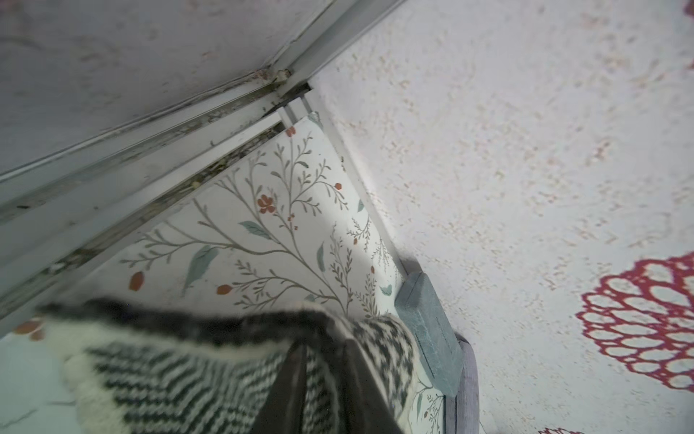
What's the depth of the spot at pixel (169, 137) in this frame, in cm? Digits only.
15.7

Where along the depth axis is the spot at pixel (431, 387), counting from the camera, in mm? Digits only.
339

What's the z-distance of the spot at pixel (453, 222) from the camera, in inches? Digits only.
11.1

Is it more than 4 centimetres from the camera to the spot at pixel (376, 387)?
Yep

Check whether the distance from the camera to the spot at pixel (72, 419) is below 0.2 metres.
Yep

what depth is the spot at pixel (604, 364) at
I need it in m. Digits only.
0.293

